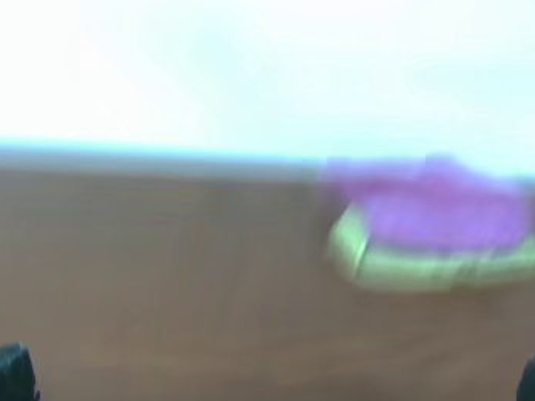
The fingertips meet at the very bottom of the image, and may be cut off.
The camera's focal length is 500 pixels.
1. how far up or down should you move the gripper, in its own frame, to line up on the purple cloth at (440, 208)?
Down by 5.5 inches
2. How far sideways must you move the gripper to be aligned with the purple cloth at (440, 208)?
Right by 6.6 inches
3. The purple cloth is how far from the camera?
19.9 inches
